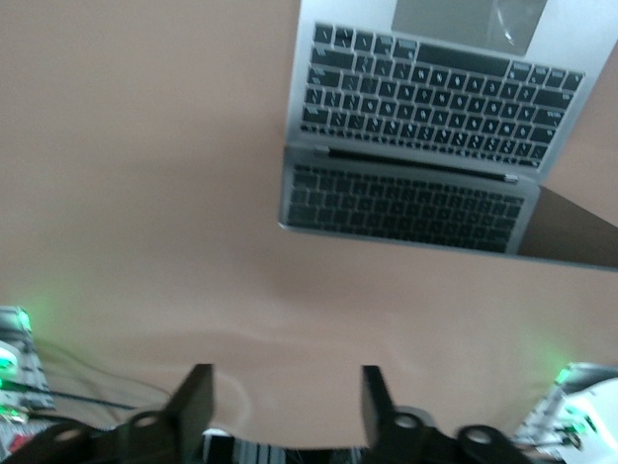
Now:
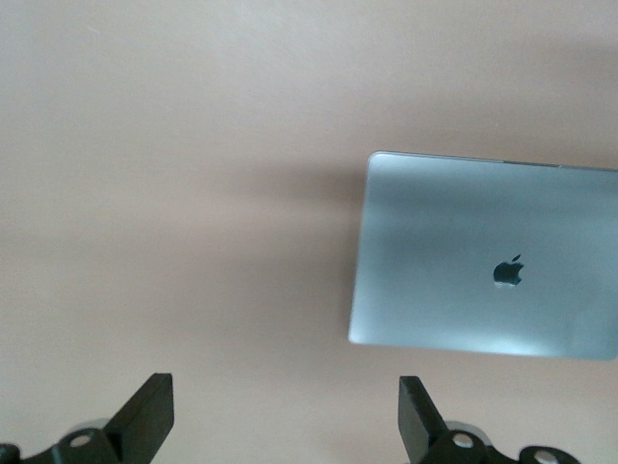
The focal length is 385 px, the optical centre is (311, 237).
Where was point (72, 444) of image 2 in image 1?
on the gripper
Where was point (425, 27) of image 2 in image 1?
out of view
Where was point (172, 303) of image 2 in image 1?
[90, 87]
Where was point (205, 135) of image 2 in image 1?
out of view
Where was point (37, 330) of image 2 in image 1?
out of view
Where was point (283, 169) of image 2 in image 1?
out of view
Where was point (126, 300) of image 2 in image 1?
[33, 79]
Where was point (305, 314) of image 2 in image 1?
[240, 109]
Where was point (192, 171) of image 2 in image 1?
out of view
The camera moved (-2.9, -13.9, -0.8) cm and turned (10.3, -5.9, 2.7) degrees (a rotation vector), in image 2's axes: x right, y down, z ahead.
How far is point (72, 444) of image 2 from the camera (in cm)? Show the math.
Same point in image 1: it moves with the camera, so can't triangulate
Depth ~ 10.1 cm
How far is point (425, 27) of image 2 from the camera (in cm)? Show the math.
Same point in image 1: out of view, so can't triangulate
Depth ~ 31.6 cm
